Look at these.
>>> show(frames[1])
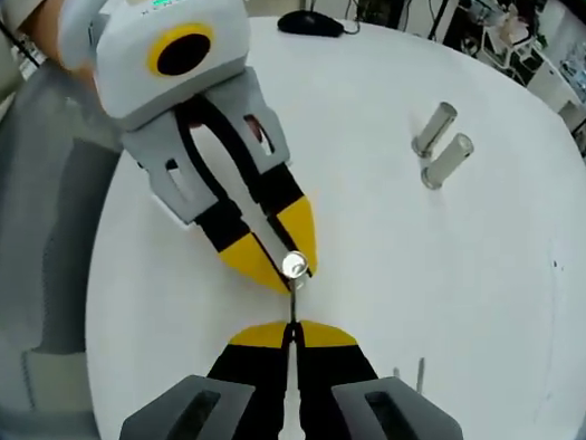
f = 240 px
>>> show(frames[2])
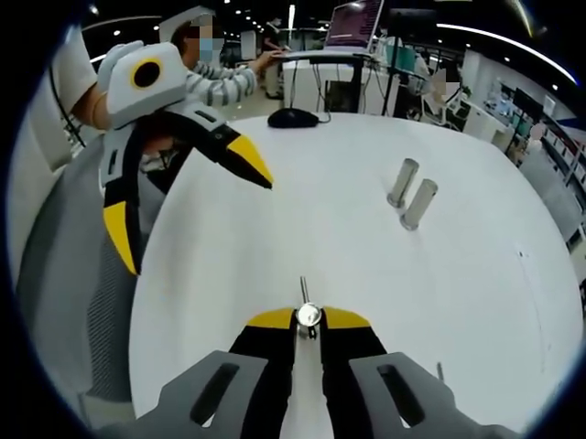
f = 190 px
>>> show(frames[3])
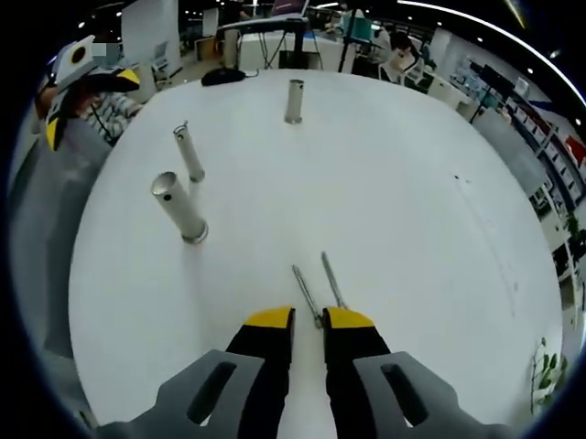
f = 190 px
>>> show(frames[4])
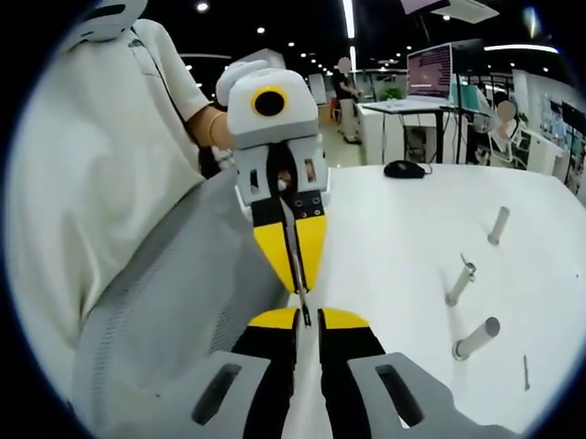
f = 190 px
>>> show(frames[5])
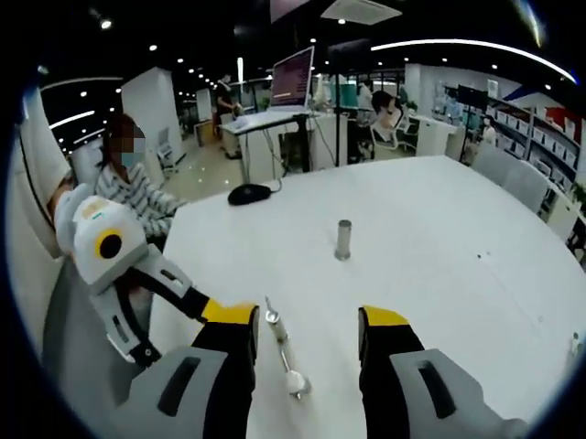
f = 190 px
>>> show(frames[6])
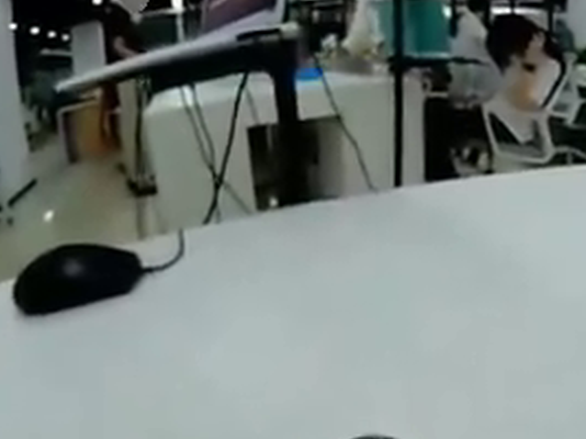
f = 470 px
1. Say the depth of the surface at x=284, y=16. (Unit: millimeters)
About 472 mm
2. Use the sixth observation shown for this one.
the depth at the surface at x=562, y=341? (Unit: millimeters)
About 216 mm
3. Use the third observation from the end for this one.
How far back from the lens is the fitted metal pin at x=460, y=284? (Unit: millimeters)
About 148 mm
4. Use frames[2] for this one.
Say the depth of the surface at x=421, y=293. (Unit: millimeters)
About 159 mm
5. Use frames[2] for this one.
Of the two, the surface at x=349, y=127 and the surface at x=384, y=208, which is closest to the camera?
The surface at x=384, y=208
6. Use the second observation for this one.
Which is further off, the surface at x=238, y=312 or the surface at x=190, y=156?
The surface at x=190, y=156
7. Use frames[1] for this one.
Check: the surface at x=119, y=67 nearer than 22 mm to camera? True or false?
False
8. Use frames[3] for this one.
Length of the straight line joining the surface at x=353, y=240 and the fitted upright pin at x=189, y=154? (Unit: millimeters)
About 167 mm
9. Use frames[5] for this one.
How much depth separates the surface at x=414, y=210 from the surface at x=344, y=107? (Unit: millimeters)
About 1146 mm
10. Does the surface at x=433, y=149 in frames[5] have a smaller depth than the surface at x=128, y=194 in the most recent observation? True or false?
True
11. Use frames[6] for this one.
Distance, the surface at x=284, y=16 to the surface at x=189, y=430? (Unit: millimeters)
About 423 mm
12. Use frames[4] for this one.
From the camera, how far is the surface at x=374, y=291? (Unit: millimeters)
About 217 mm
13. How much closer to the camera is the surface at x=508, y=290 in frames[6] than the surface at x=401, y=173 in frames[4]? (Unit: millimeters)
148 mm
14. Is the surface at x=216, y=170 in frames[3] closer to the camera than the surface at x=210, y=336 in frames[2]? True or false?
False
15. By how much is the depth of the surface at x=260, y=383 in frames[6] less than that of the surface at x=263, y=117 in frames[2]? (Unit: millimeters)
208 mm
